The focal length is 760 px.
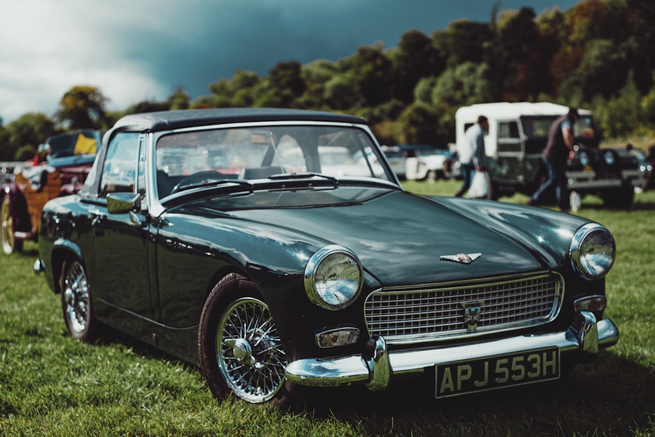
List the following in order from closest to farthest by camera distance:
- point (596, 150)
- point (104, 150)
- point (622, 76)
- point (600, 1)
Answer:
point (104, 150), point (596, 150), point (622, 76), point (600, 1)

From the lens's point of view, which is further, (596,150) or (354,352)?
(596,150)

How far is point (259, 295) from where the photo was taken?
313 cm

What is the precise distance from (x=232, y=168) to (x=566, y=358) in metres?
2.08

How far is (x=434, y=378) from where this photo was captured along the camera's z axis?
117 inches

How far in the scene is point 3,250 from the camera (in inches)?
386

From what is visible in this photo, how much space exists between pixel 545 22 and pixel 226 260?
82.5 meters

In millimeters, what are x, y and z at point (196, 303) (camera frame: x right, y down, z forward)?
(-617, 399, 3553)

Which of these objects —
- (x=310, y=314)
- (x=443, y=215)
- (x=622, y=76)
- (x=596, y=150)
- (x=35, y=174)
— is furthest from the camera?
(x=622, y=76)

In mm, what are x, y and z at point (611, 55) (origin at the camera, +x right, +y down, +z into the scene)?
(22394, -12853, 59644)

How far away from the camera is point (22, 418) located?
11.2 feet

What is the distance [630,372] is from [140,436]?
248 centimetres

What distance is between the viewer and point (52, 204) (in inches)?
210

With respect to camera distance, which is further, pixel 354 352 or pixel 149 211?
pixel 149 211

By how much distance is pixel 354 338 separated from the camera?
2.98 metres

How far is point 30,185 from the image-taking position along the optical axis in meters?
9.04

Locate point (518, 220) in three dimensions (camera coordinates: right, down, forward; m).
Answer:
(0.99, 0.01, 3.93)

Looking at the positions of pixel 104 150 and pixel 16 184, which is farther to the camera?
pixel 16 184

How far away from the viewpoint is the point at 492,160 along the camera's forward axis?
50.9 ft

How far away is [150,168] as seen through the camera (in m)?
4.14

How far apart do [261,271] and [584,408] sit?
1.60 metres

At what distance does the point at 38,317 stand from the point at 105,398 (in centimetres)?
210

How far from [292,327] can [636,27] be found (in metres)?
61.3
